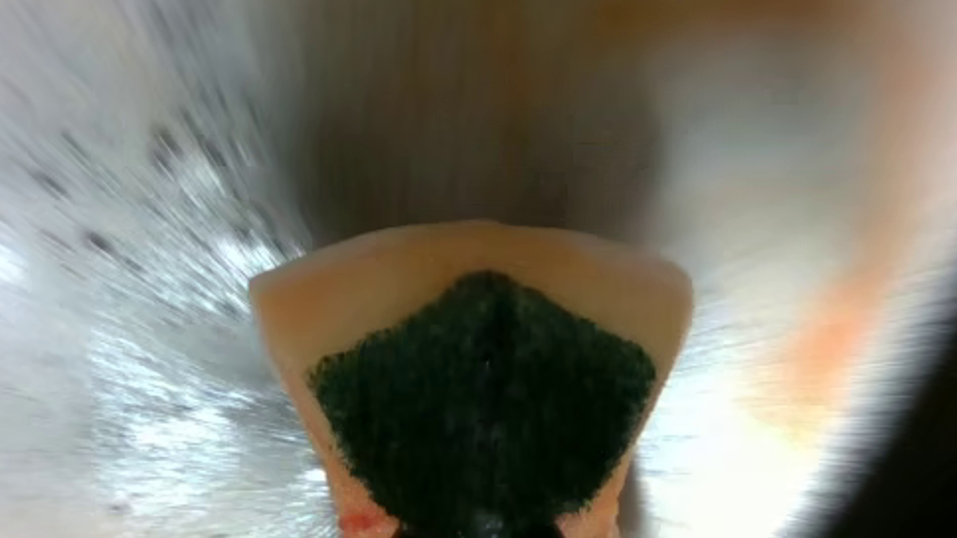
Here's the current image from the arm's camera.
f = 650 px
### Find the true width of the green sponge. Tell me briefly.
Close to 3.8 centimeters.

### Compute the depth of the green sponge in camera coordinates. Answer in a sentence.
The depth is 8.2 centimeters.

